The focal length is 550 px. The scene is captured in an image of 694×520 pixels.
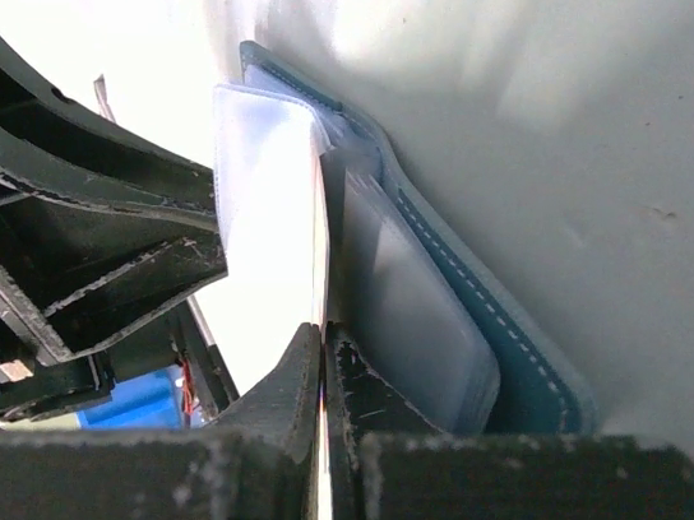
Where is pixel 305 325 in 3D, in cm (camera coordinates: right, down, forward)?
(-1.1, 1.6, 13.7)

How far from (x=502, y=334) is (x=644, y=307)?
0.083ft

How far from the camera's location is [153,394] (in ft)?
2.207

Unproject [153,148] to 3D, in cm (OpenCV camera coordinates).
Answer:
(-7.2, -4.1, 20.0)

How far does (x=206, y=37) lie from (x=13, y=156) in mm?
115

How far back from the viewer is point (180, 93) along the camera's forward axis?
29.4 centimetres

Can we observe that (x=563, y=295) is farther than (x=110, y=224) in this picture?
No

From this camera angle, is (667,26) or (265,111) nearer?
(667,26)

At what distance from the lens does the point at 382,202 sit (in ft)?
0.400

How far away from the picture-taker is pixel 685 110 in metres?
0.073

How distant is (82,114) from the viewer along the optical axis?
0.615ft

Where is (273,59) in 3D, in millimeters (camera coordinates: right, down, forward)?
(-23, -61, 167)

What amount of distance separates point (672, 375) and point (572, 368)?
0.018m

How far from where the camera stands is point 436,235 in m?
0.113

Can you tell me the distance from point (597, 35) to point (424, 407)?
3.01 inches

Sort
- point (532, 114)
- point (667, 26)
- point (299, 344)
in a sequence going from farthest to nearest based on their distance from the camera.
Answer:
point (299, 344), point (532, 114), point (667, 26)

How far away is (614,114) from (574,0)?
18mm

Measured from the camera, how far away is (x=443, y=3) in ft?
0.348

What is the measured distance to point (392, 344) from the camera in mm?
126

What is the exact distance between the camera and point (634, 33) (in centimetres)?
7.6

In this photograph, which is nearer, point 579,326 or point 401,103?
point 579,326

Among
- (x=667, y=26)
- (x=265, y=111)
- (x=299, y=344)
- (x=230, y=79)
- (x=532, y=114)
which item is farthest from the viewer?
(x=230, y=79)

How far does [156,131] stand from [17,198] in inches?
9.59
